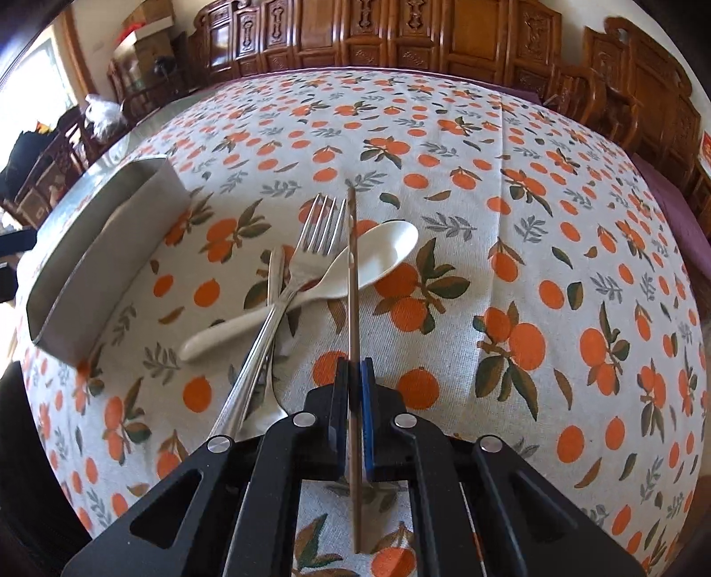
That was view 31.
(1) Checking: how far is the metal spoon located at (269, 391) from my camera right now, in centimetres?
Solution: 12.9cm
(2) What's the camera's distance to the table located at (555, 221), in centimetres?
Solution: 17.4cm
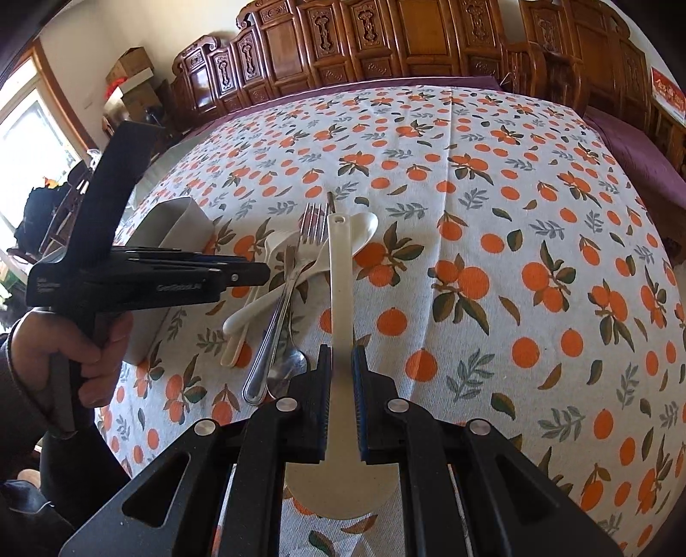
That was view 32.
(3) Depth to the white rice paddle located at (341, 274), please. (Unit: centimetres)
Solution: 13.0cm
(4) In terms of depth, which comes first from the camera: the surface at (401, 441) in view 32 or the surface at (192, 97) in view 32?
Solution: The surface at (401, 441) in view 32
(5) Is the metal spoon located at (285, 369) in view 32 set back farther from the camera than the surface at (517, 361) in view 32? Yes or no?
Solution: Yes
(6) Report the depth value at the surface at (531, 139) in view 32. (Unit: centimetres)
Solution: 25.7cm
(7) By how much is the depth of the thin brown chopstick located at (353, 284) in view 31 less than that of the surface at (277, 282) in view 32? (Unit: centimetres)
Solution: 8.3cm
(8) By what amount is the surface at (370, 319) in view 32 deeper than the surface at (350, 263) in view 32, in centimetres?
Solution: 5.3cm
